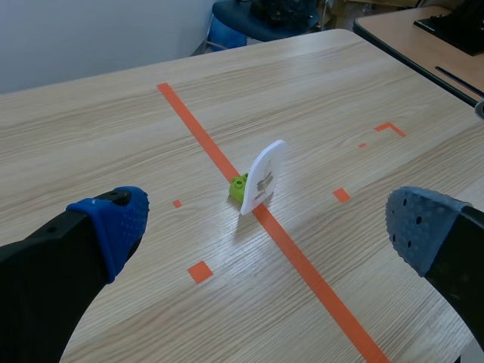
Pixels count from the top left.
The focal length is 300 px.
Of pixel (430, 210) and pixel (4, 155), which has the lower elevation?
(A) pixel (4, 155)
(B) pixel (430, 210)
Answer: A
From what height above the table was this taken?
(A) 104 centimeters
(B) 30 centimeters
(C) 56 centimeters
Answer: B
